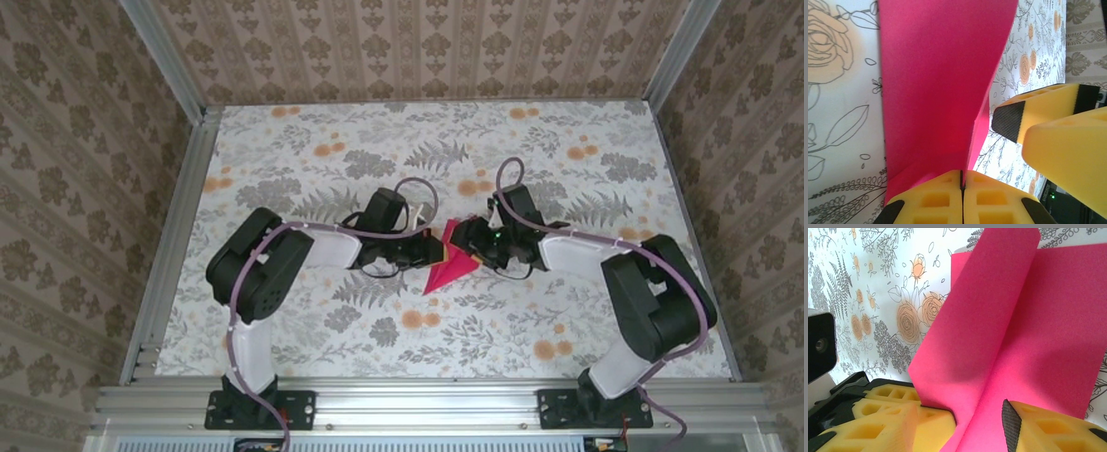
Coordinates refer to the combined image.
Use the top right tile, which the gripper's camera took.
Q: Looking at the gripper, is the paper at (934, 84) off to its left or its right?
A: Left
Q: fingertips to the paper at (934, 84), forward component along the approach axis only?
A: Approx. 2.4 centimeters
